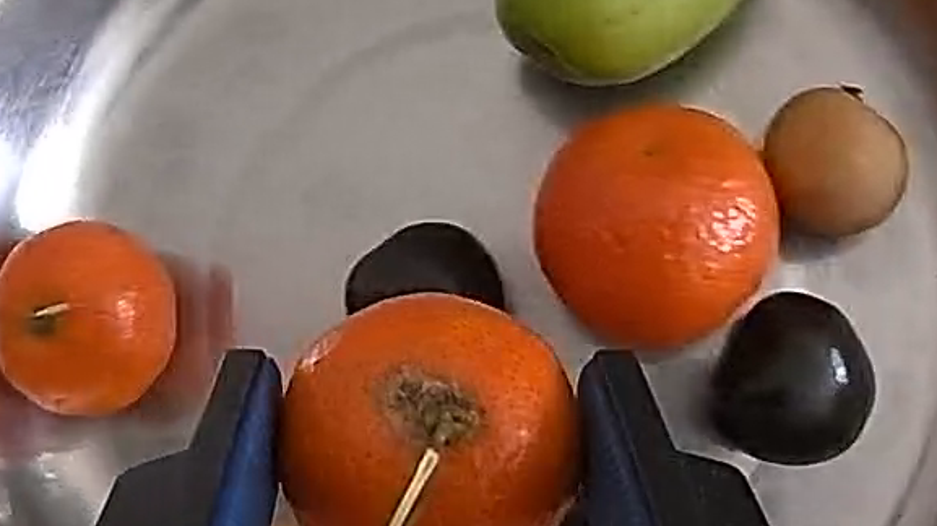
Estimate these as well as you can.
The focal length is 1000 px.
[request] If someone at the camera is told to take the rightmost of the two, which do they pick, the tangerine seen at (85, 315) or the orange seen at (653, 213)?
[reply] the orange
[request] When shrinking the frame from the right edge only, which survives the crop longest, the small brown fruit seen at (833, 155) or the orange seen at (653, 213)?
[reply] the orange
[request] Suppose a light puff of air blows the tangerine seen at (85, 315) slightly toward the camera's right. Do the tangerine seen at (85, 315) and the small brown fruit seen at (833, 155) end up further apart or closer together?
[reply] closer together
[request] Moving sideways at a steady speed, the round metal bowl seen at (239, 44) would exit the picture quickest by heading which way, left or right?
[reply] left
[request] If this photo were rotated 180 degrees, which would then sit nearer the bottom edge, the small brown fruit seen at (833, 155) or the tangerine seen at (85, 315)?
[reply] the small brown fruit
